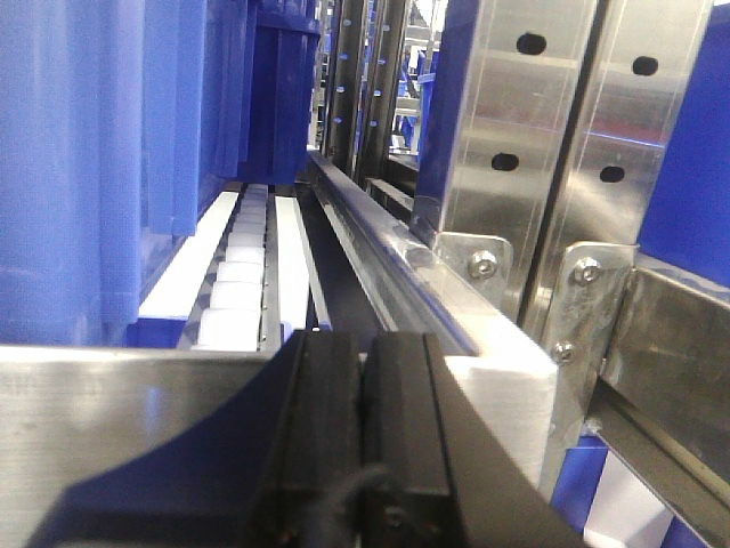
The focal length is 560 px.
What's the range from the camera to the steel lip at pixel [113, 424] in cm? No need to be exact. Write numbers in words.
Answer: Thirteen centimetres
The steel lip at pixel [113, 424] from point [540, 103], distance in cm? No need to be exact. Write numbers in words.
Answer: Twenty-one centimetres
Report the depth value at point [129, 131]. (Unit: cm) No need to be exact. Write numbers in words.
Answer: Seventeen centimetres
